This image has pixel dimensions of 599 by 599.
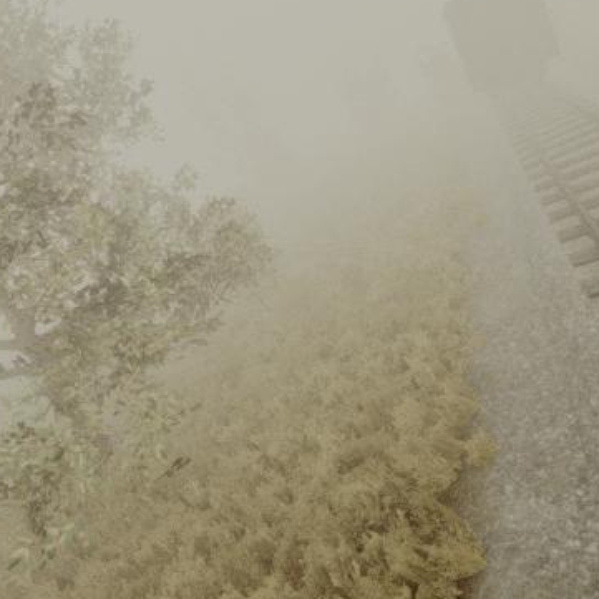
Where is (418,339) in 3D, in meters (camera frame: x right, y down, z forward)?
(1.83, 0.61, 8.10)

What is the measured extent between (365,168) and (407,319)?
19.6m

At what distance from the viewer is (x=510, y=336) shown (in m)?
7.09

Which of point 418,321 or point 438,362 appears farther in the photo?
point 418,321

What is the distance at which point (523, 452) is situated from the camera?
517cm

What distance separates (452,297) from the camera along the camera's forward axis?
9485 mm

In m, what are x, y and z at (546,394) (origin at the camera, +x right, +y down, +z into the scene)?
(2.68, 1.02, 5.75)

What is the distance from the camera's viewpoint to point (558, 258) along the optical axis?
26.5 feet

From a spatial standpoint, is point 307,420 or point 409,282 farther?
point 409,282

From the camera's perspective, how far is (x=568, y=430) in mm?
5156

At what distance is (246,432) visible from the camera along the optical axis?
893 centimetres

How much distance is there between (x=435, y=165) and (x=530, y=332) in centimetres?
1390

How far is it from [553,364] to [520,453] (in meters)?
1.46

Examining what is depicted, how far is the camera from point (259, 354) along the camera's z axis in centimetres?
1191

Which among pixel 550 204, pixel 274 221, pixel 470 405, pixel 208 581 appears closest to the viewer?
pixel 208 581

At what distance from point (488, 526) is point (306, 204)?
872 inches

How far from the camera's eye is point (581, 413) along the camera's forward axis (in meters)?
5.20

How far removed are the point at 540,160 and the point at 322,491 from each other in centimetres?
1035

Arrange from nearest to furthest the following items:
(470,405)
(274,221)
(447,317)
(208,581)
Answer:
(208,581) → (470,405) → (447,317) → (274,221)

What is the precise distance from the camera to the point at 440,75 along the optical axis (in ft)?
109

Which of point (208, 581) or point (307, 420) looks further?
point (307, 420)
